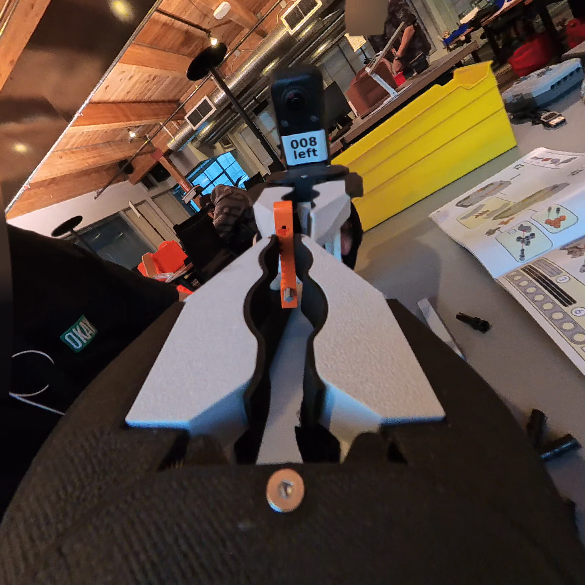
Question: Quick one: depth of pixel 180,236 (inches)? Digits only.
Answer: 93.1

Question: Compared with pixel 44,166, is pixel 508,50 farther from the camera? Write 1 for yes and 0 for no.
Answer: 0

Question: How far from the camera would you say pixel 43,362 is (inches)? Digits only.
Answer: 12.2

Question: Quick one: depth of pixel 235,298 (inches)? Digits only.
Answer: 3.8

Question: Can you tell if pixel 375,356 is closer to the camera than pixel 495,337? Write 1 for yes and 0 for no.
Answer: 1

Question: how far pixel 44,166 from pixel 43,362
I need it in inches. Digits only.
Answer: 236.7

